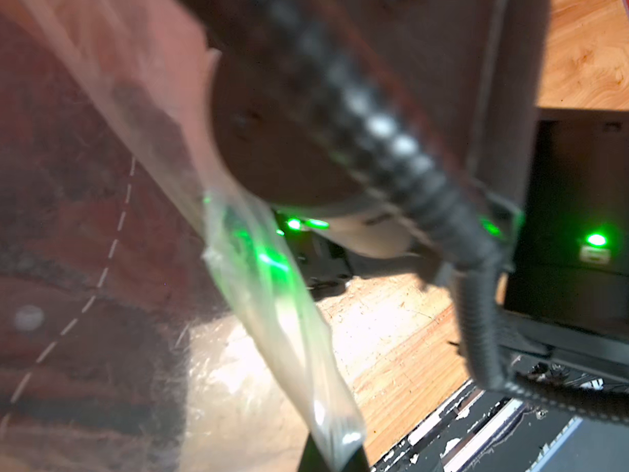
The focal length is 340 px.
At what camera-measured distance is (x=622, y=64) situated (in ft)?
1.34

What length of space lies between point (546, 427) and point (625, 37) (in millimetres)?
451

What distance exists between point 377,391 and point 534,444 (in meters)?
0.20

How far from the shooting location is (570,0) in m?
0.38

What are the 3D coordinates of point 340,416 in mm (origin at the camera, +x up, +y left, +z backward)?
(-44, -7, -90)

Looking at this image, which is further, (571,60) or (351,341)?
(571,60)

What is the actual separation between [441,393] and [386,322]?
8.6 centimetres

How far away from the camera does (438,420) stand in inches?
12.27

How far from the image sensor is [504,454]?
0.33 meters

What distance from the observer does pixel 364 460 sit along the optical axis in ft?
0.25

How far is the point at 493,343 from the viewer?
0.231ft

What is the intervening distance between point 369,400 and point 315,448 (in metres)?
0.23

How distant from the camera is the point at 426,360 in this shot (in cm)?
30.8

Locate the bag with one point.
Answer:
[279, 286]

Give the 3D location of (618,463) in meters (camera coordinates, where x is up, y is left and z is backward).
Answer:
(-0.250, -0.357, -0.383)

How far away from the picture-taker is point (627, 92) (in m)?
0.41
